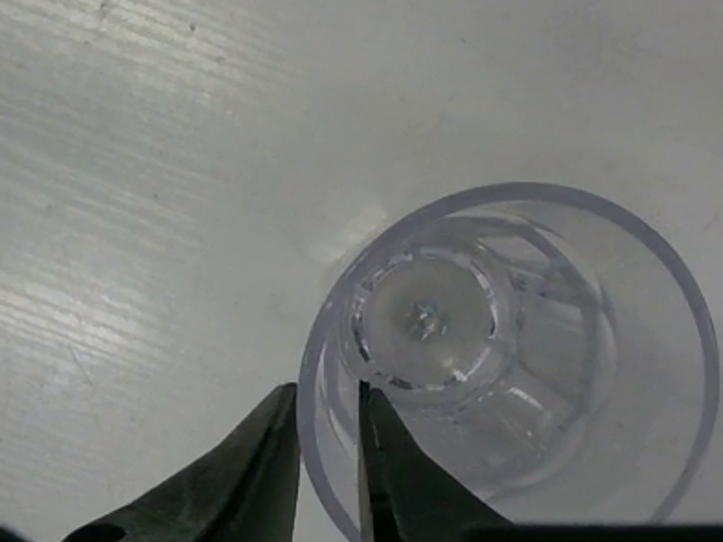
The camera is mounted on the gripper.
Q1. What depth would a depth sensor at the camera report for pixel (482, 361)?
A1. 22.1 centimetres from the camera.

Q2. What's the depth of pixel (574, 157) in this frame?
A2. Maybe 22.1 centimetres.

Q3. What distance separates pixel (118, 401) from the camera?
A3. It's roughly 21.5 centimetres from the lens.

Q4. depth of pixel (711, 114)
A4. Around 22.4 centimetres.

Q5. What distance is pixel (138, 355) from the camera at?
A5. The depth is 21.4 centimetres.

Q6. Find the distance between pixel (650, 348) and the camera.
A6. Looks like 22.9 centimetres.

